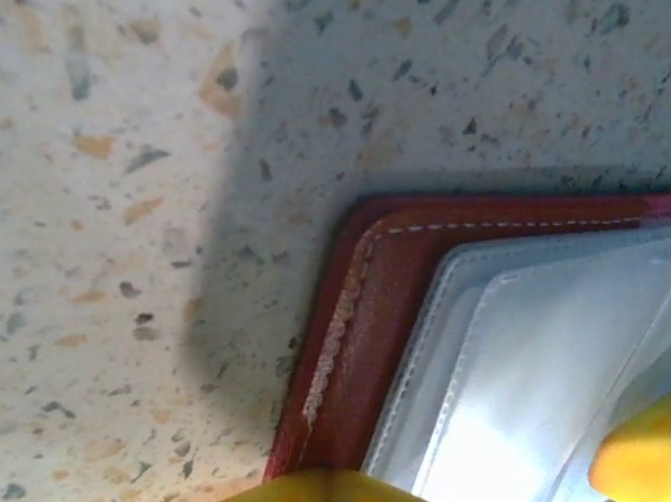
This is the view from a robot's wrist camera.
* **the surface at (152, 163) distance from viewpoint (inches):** 2.0
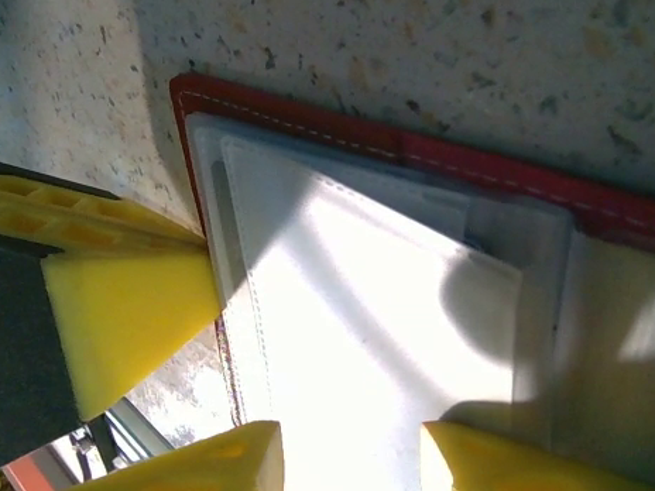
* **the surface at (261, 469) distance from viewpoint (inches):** 2.9
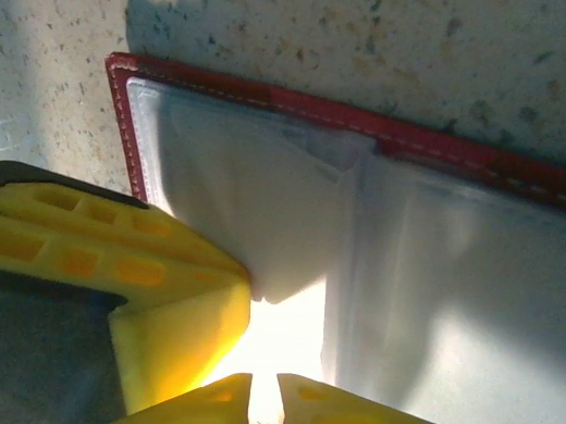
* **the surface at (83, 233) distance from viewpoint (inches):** 3.6
